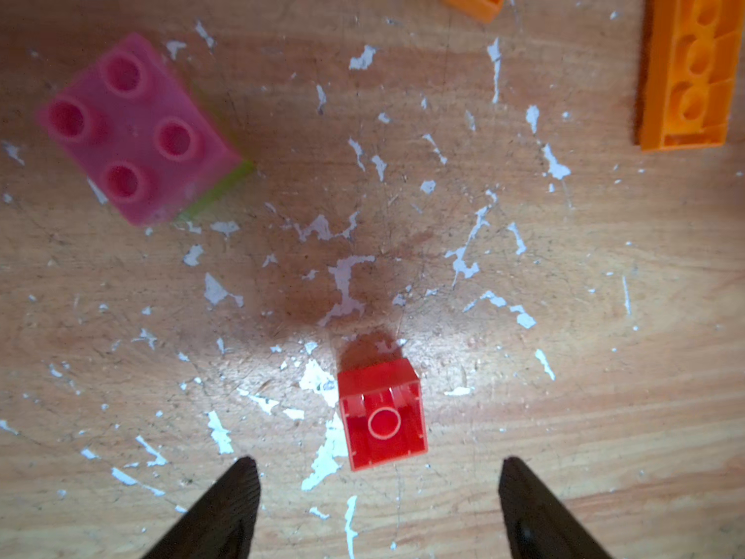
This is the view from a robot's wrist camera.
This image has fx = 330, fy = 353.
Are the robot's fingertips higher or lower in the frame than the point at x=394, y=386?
lower

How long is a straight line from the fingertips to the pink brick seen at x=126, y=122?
around 10.9cm

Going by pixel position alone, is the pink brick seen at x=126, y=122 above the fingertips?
yes

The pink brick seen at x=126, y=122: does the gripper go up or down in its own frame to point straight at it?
up

